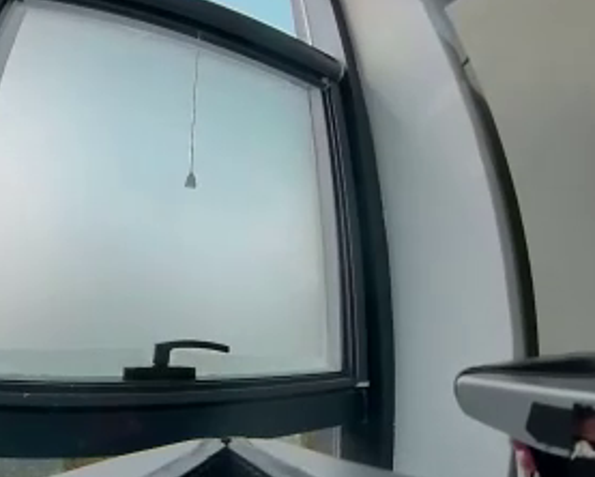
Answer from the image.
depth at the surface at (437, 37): 70 cm
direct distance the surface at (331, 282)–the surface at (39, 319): 58 cm
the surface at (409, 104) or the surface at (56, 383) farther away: the surface at (409, 104)
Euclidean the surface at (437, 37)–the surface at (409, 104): 17 cm
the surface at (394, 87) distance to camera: 80 cm
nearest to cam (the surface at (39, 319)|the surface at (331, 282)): the surface at (39, 319)
